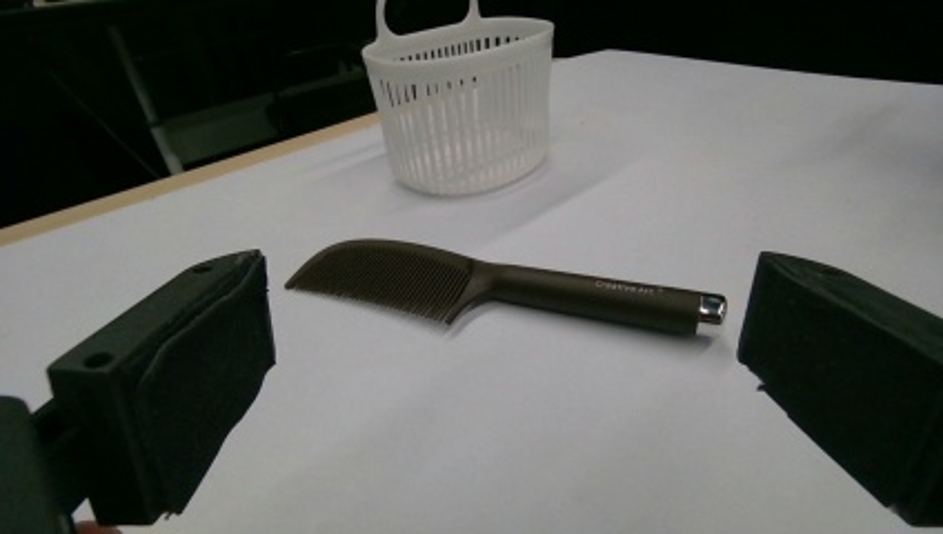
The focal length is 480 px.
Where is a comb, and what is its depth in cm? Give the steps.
Location: (423, 281)
Edges: (305, 262), (698, 328)
Size in pixels = √((698 - 305)² + (328 - 262)²) = 399 px
Physical size ≈ 20.5 cm
Distance from the camera = focal length × physical size / size in pixels = 480 × 20.5 / 399 = 24.7 cm
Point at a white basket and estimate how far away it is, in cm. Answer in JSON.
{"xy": [459, 74], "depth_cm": 28.5}
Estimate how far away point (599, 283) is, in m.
0.221
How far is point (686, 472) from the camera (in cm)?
16.0
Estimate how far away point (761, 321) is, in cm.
8.3
